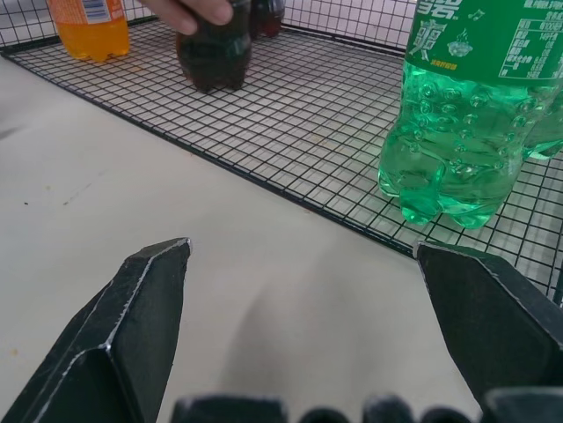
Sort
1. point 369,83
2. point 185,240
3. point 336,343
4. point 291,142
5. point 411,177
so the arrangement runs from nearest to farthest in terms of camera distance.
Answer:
point 185,240, point 336,343, point 411,177, point 291,142, point 369,83

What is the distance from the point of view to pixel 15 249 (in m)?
0.160

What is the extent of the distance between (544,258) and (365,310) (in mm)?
98

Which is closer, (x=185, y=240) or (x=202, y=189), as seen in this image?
(x=185, y=240)

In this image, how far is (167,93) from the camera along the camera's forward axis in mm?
288

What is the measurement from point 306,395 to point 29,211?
166 mm

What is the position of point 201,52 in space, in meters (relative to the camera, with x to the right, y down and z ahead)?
(-0.059, -0.121, 0.264)

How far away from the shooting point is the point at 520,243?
174 mm

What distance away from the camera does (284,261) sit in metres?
0.160

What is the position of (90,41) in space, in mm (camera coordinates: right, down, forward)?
(-173, -156, 317)

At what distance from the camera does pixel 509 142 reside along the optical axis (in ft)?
0.490

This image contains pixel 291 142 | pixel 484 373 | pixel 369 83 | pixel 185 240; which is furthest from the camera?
pixel 369 83

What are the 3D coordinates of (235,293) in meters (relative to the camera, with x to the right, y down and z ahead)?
(-0.018, 0.035, 0.146)

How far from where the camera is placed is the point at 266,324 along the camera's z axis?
5.35 inches

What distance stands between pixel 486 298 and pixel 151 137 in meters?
0.222

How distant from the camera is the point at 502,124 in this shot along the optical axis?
143 millimetres

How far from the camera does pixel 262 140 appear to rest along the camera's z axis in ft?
0.784

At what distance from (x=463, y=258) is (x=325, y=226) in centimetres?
10.1

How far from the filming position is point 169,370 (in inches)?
3.15

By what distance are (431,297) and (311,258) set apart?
72 millimetres

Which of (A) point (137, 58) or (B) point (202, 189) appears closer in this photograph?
(B) point (202, 189)

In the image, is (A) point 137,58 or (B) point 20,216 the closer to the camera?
(B) point 20,216

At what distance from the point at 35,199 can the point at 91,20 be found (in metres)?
0.205
